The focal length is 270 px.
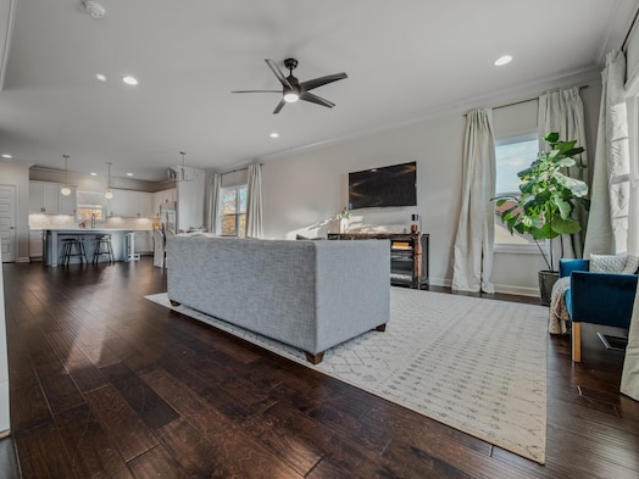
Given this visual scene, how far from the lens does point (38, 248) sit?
6.52 metres

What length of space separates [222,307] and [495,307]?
277 cm

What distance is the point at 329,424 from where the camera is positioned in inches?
43.3

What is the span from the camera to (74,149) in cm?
557

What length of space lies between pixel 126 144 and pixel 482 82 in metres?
6.34

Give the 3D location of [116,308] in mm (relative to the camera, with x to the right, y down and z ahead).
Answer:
(-2040, 695, 2539)

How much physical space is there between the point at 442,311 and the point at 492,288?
150 cm

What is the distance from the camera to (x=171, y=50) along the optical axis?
2676 millimetres

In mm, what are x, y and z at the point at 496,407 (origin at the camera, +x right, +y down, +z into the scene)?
(769, 744, 1295)

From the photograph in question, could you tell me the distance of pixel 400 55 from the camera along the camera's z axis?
2997mm

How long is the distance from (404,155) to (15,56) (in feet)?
16.6

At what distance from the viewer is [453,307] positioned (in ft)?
9.91

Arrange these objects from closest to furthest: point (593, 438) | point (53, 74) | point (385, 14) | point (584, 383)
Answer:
point (593, 438)
point (584, 383)
point (385, 14)
point (53, 74)

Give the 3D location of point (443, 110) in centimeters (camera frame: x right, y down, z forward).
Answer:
(179, -191, 427)

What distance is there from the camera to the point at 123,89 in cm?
334

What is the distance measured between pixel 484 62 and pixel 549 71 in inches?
34.0

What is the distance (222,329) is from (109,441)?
1205 mm

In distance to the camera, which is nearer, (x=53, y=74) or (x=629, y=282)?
(x=629, y=282)

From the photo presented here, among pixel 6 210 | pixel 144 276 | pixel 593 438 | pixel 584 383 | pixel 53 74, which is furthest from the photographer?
pixel 6 210

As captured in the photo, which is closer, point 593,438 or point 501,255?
point 593,438

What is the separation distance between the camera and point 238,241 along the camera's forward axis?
1981mm

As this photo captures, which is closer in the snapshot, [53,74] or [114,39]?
[114,39]

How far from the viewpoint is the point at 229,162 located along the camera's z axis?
23.1 ft
